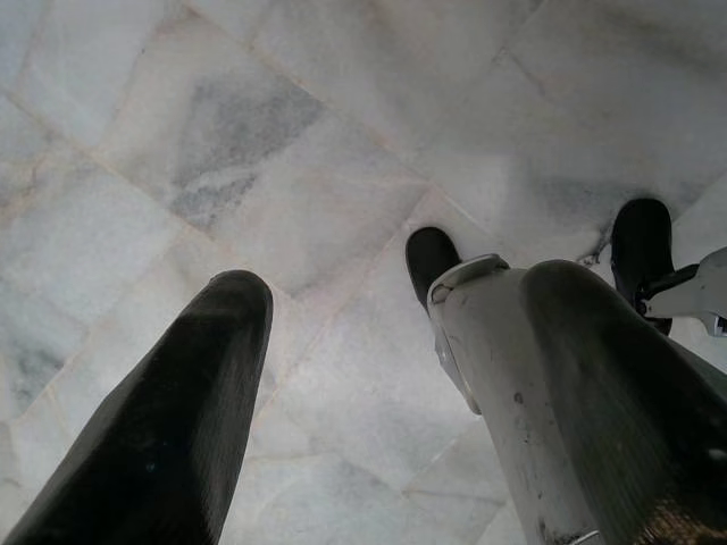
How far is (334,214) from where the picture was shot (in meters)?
0.637

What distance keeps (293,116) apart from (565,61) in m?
0.362

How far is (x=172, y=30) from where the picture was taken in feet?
2.056

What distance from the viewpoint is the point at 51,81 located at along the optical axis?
2.137 feet

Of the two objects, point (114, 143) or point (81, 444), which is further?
point (114, 143)

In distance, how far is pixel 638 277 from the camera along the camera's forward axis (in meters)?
0.576

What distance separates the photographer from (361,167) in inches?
24.66

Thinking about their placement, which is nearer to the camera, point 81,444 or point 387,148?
point 81,444

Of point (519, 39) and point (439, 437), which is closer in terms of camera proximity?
point (519, 39)

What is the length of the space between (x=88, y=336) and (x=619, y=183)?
2.591 feet

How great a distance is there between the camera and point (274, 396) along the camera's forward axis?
0.678 metres

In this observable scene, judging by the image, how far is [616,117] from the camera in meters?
0.597

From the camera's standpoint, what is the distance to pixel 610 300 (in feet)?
0.277

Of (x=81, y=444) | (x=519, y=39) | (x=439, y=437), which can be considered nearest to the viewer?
(x=81, y=444)

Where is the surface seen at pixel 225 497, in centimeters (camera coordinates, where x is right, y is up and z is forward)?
(-2.2, -3.6, 7.3)

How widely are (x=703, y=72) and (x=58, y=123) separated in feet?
2.864

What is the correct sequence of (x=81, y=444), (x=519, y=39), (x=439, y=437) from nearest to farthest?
(x=81, y=444), (x=519, y=39), (x=439, y=437)

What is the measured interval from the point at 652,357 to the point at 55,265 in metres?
0.797

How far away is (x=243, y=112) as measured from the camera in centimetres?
63.1

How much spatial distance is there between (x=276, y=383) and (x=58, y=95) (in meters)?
0.514

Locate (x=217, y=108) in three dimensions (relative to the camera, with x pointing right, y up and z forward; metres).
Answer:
(-0.203, 0.225, 0.633)

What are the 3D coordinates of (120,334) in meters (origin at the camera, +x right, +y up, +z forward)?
(-0.366, -0.093, 0.690)

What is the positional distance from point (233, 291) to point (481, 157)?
57.7cm
